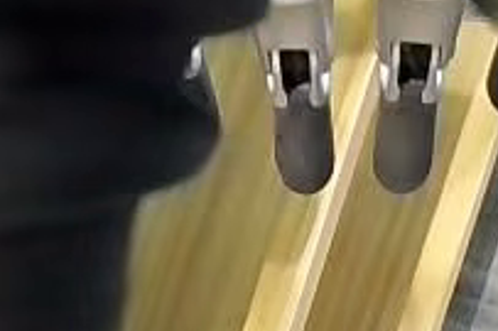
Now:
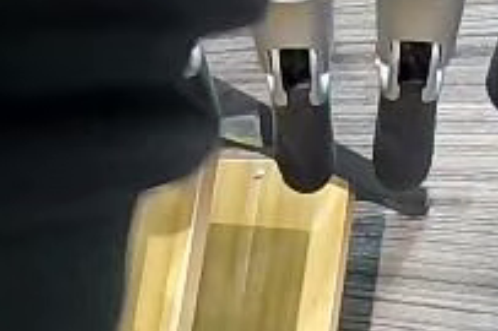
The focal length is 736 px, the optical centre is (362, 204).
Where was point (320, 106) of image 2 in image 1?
on the gripper
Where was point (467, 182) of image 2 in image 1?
out of view
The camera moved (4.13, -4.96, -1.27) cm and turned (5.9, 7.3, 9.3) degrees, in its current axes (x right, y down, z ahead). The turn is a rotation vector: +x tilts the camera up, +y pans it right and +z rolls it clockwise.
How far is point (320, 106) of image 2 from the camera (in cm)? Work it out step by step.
Match in image 1: it moves with the camera, so can't triangulate
Depth ≈ 14.0 cm
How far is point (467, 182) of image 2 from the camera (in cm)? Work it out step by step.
Match in image 1: out of view, so can't triangulate
Depth ≈ 62.9 cm
